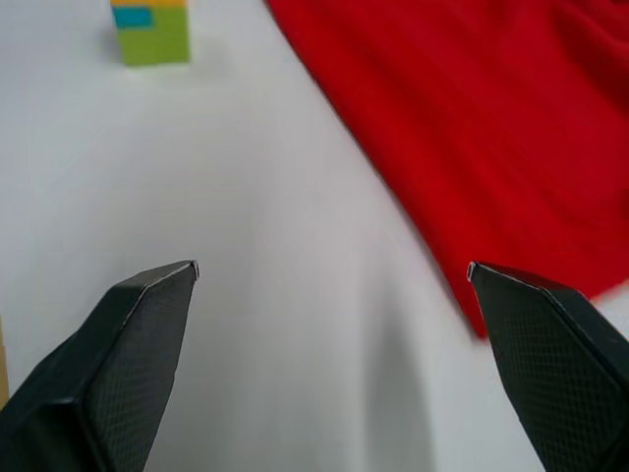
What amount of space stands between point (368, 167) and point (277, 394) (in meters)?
0.108

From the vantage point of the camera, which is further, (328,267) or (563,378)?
(328,267)

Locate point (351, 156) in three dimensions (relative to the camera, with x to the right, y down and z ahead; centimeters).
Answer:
(1.7, -3.6, 18.2)

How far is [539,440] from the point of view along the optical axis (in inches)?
2.76

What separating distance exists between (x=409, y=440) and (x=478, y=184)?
0.116 metres

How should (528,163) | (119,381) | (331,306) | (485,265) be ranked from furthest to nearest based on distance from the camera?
(528,163), (331,306), (485,265), (119,381)

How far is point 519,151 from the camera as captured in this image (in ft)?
0.635

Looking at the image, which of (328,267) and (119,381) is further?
(328,267)

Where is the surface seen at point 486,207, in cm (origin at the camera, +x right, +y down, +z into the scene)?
(7.7, -1.1, 17.2)

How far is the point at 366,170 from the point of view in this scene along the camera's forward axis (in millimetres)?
178

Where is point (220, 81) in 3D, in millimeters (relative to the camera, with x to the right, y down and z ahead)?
(-48, -77, 193)

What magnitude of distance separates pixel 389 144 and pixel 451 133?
0.034 m

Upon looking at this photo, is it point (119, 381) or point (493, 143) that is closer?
point (119, 381)

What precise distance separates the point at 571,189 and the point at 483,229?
5.8cm

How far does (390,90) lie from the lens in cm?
20.7

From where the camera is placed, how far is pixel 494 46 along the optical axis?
240 millimetres

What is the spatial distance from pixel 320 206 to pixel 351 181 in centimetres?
2.2

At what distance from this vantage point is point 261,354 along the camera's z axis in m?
0.123

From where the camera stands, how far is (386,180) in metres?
0.177

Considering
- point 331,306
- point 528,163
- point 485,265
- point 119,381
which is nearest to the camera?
point 119,381

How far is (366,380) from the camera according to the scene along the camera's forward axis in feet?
0.406

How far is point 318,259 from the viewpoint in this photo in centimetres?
14.8
